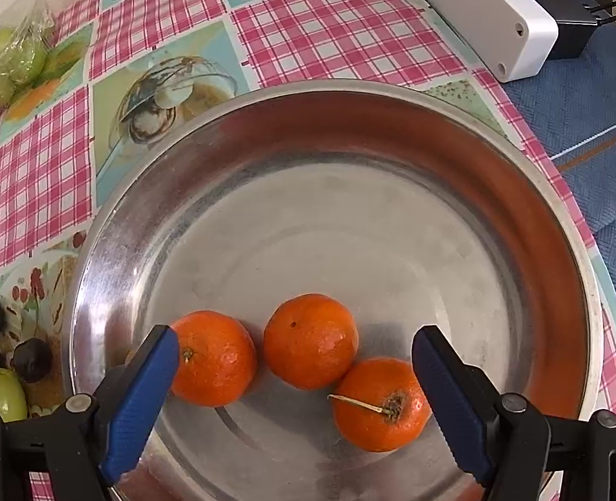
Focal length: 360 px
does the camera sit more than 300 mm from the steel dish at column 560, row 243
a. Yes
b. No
b
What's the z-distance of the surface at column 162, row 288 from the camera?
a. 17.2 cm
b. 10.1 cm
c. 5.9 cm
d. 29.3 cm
a
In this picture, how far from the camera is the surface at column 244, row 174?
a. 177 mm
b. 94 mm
a
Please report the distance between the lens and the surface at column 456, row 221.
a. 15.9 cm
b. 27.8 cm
a
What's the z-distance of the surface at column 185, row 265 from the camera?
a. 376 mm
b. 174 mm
b
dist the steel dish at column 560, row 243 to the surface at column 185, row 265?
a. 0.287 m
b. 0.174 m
b
